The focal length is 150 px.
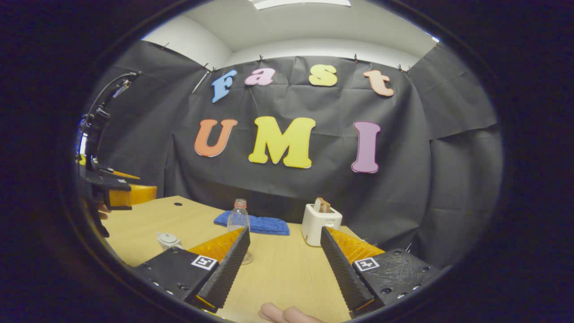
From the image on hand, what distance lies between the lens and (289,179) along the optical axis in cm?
77.5

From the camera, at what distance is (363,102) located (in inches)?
28.17

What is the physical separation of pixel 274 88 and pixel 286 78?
13.5cm

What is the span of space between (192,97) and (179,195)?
108.7 centimetres

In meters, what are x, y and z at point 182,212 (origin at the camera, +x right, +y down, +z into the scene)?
(-0.586, 0.299, 0.596)

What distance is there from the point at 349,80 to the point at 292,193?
37.03 inches

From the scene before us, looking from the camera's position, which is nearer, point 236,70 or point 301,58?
point 301,58

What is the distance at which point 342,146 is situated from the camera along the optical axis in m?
0.713

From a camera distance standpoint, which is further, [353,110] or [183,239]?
[353,110]

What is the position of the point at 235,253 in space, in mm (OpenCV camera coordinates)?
(-44, 83, 93)

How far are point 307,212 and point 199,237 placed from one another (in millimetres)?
494

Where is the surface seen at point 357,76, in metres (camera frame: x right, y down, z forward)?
(0.496, -0.711, 0.754)

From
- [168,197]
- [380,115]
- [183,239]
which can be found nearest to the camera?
[183,239]

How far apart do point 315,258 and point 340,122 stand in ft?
2.493

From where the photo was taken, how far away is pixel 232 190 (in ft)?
2.699

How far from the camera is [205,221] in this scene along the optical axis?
58.0 centimetres

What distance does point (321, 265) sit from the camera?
0.362 meters

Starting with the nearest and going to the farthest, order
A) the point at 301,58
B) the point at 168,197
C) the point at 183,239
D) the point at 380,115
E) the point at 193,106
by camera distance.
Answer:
the point at 183,239 → the point at 380,115 → the point at 168,197 → the point at 301,58 → the point at 193,106

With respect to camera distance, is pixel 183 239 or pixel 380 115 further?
pixel 380 115

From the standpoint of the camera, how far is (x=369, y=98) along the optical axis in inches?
27.68

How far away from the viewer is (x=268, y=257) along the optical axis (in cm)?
39.5

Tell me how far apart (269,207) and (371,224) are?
59.9cm

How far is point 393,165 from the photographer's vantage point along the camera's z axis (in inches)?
24.28
